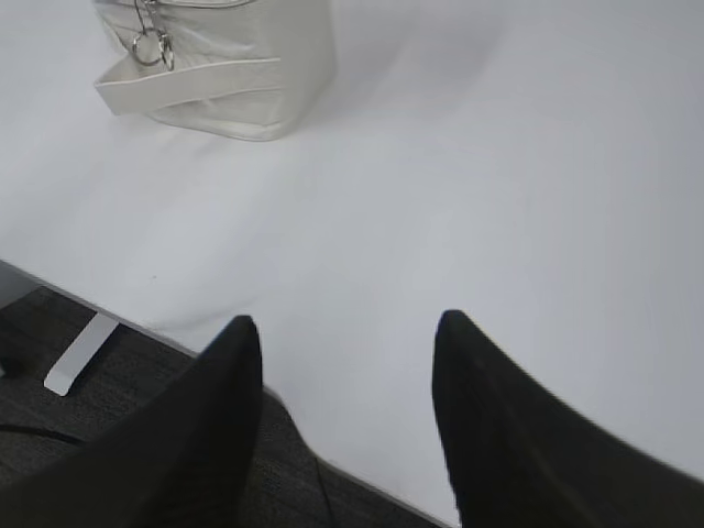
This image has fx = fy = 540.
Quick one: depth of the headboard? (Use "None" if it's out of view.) None
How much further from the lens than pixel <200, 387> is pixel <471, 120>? 14.9 in
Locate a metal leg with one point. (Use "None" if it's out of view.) <77, 356>
